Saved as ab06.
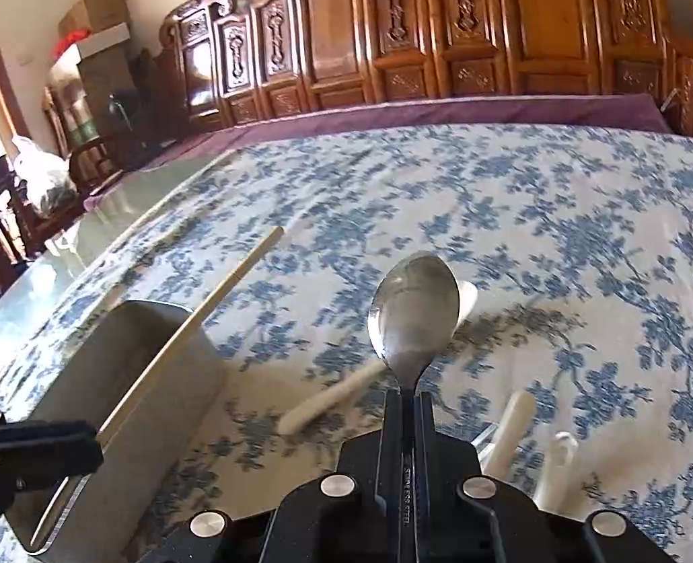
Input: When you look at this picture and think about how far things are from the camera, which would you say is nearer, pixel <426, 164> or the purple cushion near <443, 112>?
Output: pixel <426, 164>
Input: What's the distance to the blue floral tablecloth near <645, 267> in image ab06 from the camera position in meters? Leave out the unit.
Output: 0.258
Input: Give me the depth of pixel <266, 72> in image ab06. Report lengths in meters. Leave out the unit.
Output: 1.443
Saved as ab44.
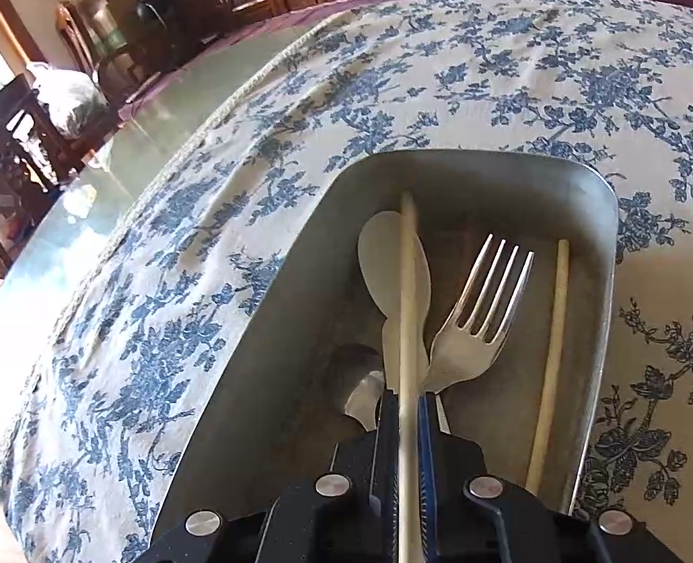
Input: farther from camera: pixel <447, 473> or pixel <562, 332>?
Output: pixel <562, 332>
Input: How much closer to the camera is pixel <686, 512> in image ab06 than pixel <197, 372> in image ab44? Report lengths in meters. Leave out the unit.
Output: 0.101
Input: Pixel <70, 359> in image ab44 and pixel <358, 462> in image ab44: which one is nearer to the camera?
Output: pixel <358, 462> in image ab44
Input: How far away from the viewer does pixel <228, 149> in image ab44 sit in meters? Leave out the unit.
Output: 0.386
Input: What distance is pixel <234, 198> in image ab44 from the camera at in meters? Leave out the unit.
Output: 0.319
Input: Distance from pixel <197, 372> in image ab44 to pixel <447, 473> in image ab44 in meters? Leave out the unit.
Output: 0.180
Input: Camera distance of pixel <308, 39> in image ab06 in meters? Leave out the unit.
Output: 1.298
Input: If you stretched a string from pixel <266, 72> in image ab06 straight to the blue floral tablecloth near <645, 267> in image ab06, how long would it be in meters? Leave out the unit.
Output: 1.528
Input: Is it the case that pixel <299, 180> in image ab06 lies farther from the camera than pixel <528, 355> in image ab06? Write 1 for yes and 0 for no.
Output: 1
